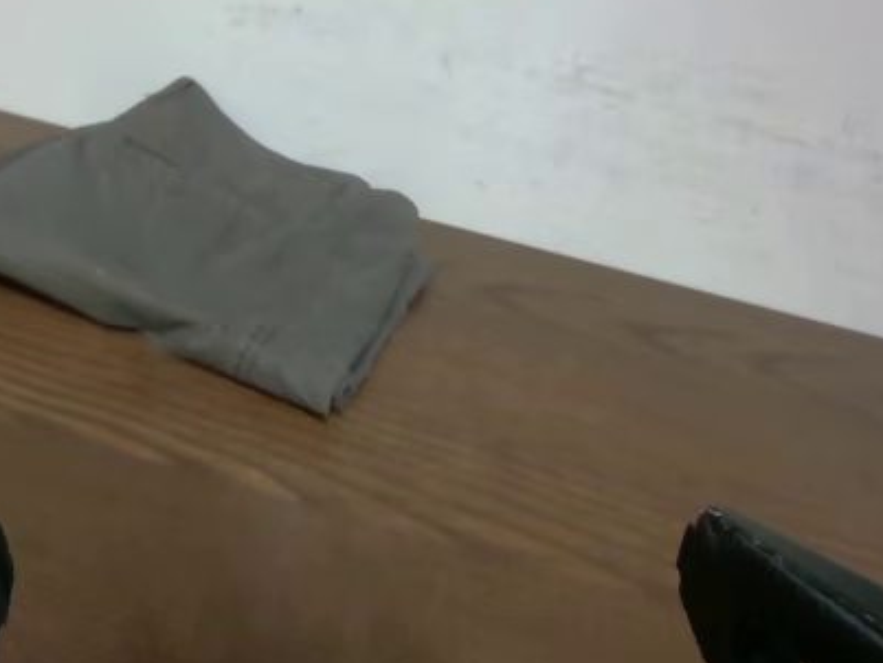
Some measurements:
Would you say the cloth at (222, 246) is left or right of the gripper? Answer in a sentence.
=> The cloth at (222, 246) is positioned to the gripper's left.
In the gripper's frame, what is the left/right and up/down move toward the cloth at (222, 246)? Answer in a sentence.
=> The alignment correction needed for the cloth at (222, 246) in the gripper's own frame is 7.7 cm left and 9.3 cm down.
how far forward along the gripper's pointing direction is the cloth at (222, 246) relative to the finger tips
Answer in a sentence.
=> Counting only the direction the gripper points, the cloth at (222, 246) is ahead of the jaw tips by 34.2 cm.
